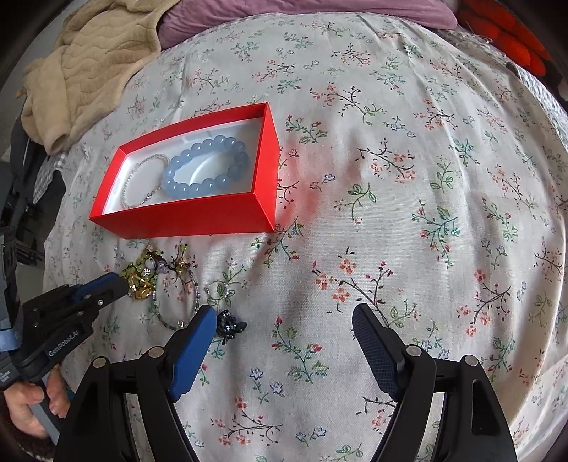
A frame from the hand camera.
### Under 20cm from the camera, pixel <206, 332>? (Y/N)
Y

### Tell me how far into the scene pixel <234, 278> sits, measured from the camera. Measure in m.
About 0.168m.

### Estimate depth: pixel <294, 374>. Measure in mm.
I'd say 137mm.

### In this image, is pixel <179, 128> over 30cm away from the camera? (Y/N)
N

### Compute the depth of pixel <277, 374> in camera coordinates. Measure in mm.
140mm from the camera.

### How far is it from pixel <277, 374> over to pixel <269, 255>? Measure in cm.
About 8.9cm, straight-line.

